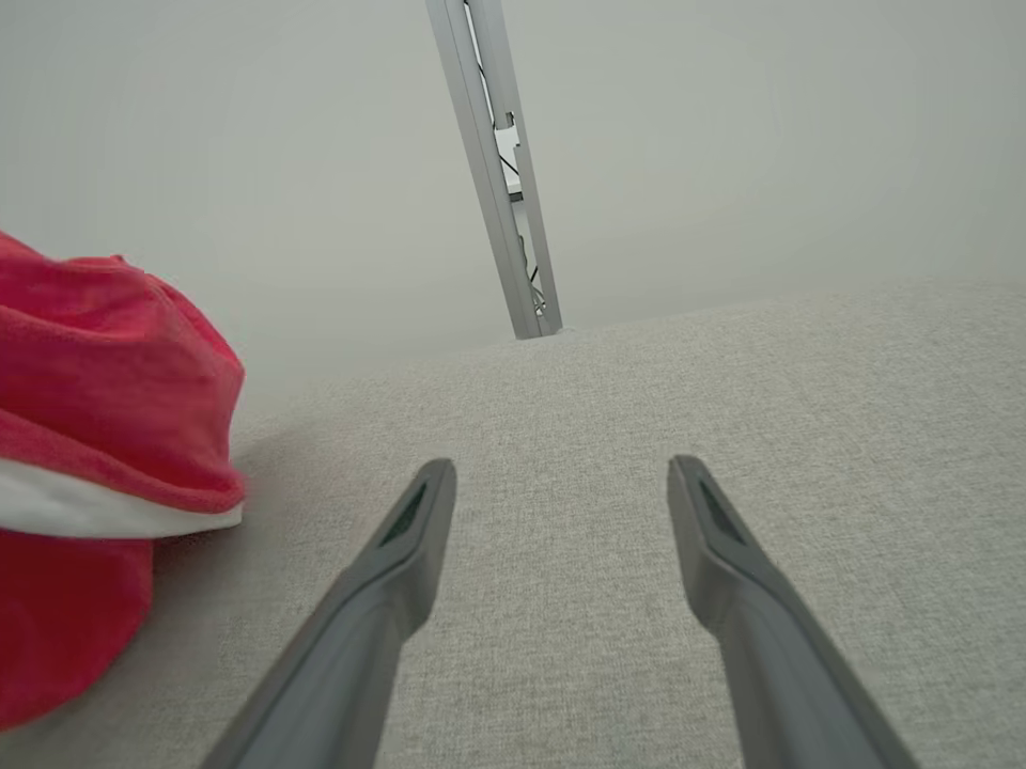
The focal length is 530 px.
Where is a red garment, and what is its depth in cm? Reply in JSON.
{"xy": [58, 375], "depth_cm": 16.3}
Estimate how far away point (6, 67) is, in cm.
53.6
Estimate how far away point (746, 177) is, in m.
0.604
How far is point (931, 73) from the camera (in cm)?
53.5
